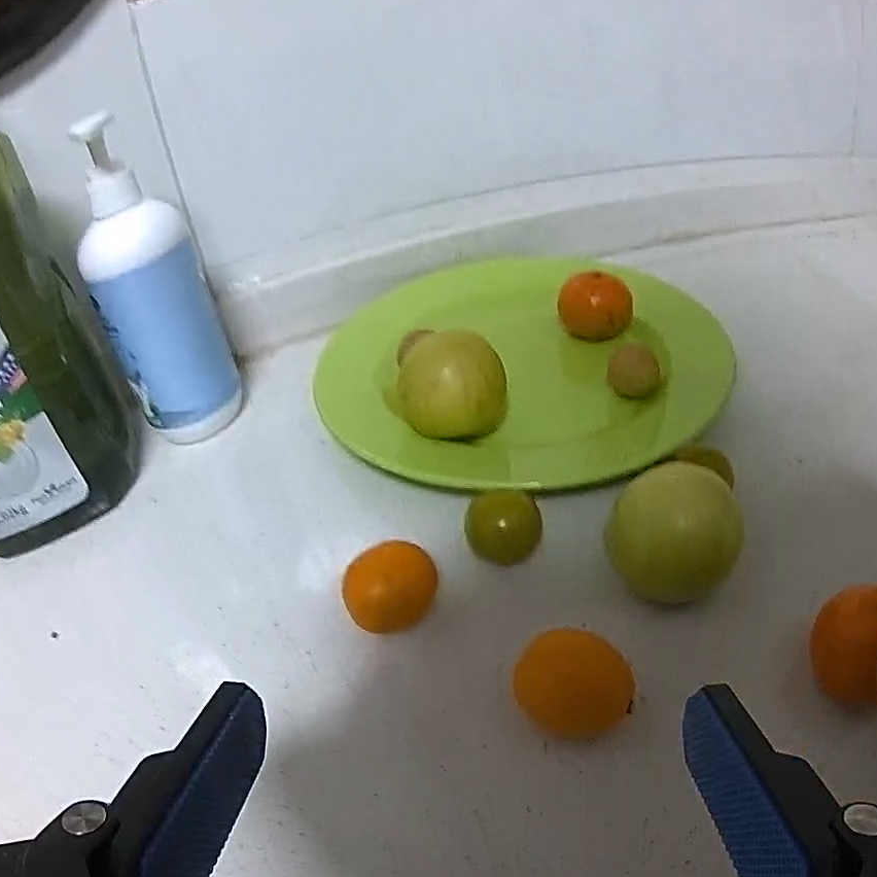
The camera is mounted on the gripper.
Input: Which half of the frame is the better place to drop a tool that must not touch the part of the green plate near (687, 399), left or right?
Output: Left.
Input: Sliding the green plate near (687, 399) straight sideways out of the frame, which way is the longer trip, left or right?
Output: Left.
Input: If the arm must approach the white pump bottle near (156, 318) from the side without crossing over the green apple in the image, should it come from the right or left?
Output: Left.
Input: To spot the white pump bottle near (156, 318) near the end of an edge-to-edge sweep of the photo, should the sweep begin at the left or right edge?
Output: Right.
